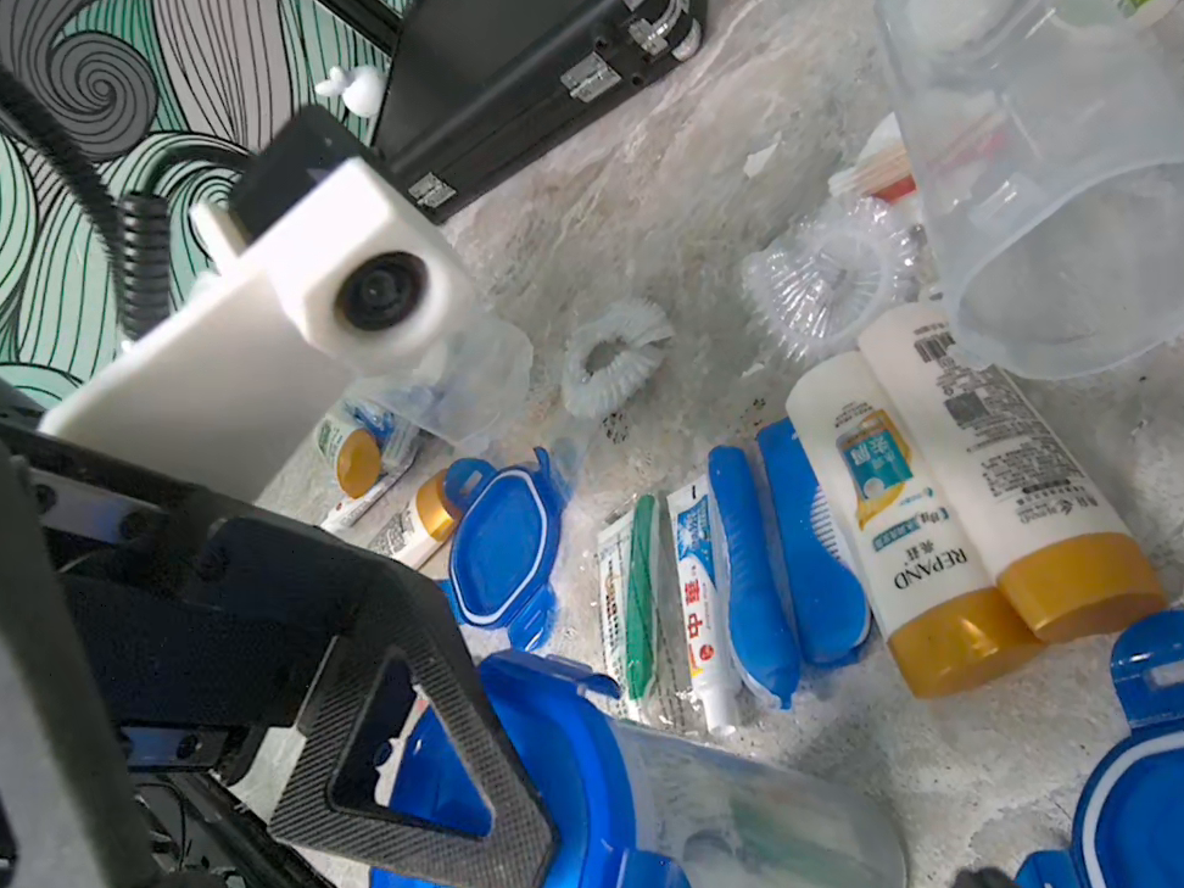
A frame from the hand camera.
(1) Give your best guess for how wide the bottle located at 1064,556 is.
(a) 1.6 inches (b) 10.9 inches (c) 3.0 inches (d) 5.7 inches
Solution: a
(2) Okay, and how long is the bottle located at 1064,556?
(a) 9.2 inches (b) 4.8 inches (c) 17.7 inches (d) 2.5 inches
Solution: b
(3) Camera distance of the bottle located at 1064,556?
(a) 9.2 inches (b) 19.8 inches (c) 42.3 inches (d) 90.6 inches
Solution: a
